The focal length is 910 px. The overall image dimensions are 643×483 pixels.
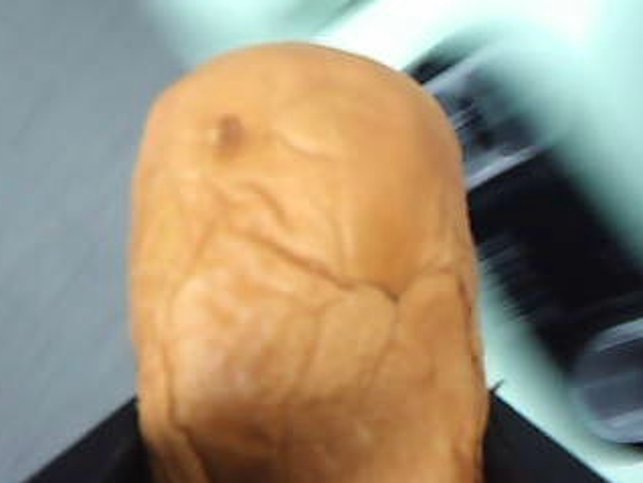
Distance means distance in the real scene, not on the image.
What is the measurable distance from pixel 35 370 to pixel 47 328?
1.5 cm

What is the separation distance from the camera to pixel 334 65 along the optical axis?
12.0 centimetres

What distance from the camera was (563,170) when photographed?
262 mm

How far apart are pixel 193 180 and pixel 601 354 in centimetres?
17.9

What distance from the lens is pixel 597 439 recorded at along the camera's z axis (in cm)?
26.3

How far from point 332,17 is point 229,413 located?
17.7cm

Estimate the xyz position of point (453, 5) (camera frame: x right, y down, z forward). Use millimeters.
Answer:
(38, -69, 262)

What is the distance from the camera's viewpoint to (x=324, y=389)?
10.7 cm

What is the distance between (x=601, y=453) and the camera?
0.263 metres

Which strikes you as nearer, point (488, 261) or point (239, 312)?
point (239, 312)

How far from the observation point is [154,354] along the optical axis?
0.111 m

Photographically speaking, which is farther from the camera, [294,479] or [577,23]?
[577,23]

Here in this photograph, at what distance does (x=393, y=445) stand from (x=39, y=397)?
236 millimetres

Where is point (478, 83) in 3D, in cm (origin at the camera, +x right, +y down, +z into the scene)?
(4.3, -4.3, 24.9)

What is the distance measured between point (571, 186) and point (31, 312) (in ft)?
0.608

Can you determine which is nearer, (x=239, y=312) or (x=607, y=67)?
(x=239, y=312)

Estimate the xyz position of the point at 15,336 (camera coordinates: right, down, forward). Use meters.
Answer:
(-0.106, 0.033, 0.317)

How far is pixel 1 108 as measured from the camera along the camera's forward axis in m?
0.318

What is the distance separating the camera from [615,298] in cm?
26.1

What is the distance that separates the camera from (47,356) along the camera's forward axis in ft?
1.040
